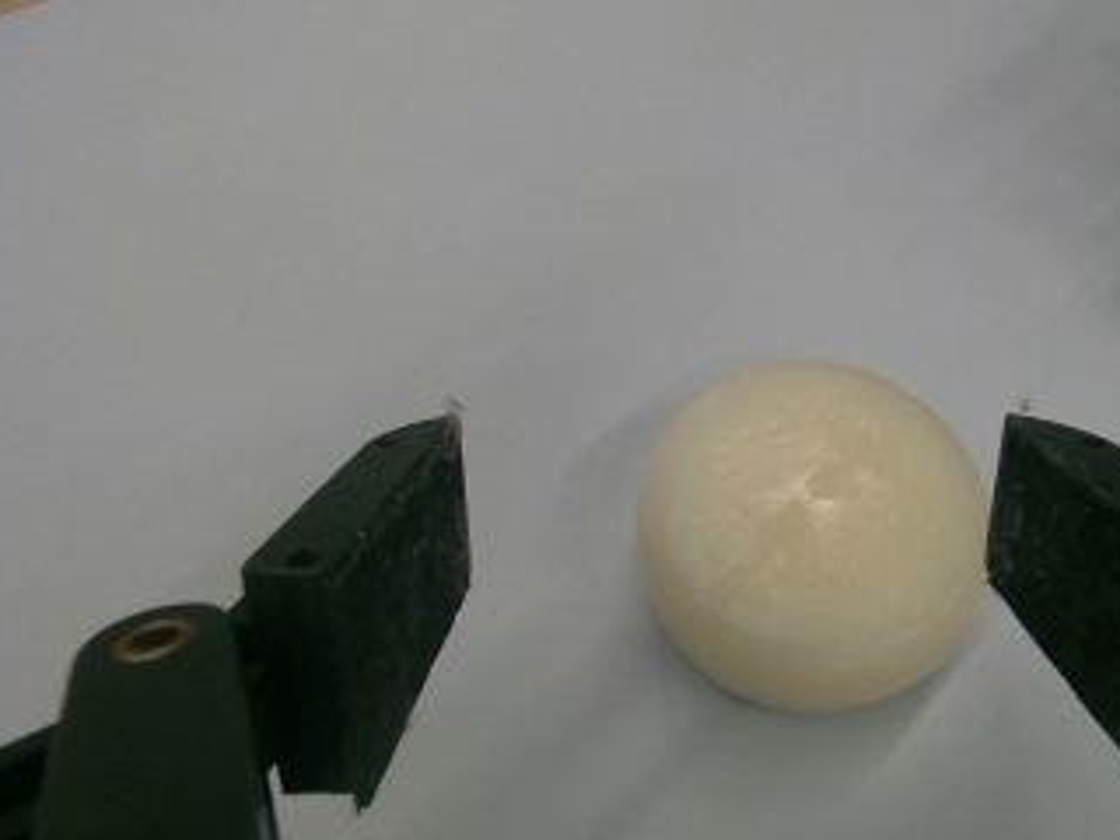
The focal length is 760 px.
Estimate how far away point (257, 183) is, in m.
0.23
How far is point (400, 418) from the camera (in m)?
0.19
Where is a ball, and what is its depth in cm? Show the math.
Location: (813, 533)
Edge pixels: (813, 362), (813, 712)
Size in pixels = 712 − 362 = 350 px
Actual size ≈ 6.6 cm
Distance = focal length × actual size / size in pixels = 760 × 6.6 / 350 = 14.3 cm
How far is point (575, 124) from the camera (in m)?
0.25
